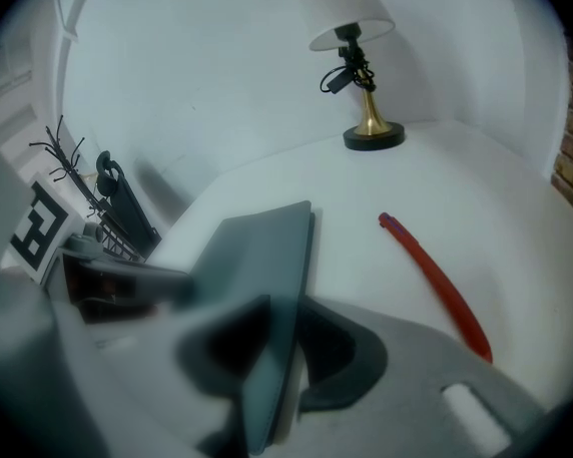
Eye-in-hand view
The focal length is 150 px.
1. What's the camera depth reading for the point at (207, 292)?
14.9 centimetres from the camera.
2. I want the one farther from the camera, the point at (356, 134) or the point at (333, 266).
Looks like the point at (356, 134).
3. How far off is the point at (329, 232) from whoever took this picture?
The camera is 16.0 centimetres from the point at (329, 232).
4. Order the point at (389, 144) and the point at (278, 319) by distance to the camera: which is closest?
The point at (278, 319), I think.
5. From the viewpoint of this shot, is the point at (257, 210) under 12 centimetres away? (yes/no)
No
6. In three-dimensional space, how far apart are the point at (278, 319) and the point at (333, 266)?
Roughly 6.5 centimetres in a straight line.
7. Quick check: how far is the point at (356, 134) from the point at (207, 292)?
About 37.4 centimetres apart.
